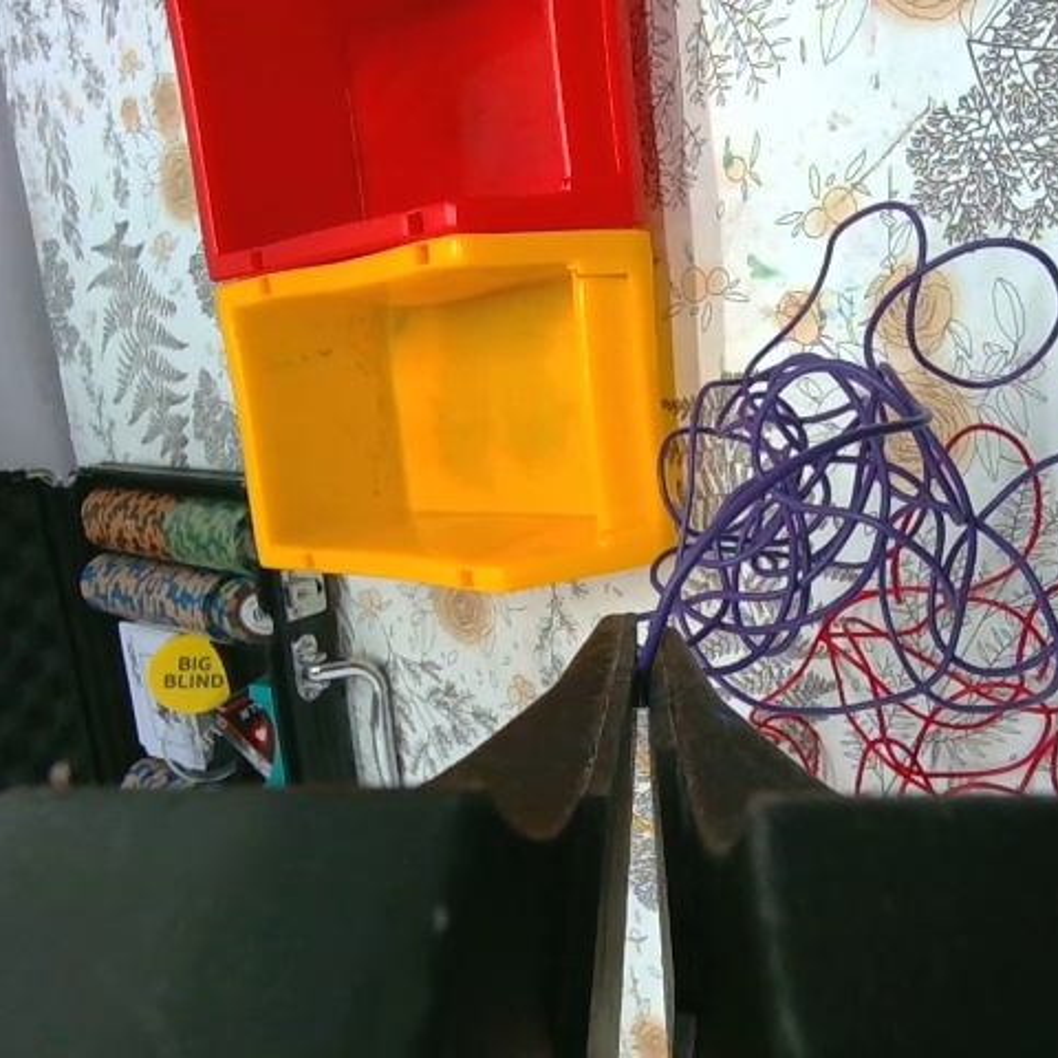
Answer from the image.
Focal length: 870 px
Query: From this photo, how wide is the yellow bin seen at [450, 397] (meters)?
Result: approx. 0.117 m
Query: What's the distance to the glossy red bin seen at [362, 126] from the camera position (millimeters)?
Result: approx. 391 mm
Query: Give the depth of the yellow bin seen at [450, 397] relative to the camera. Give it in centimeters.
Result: approx. 39.8 cm
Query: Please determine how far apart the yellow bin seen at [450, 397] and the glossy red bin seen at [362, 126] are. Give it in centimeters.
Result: approx. 12.9 cm
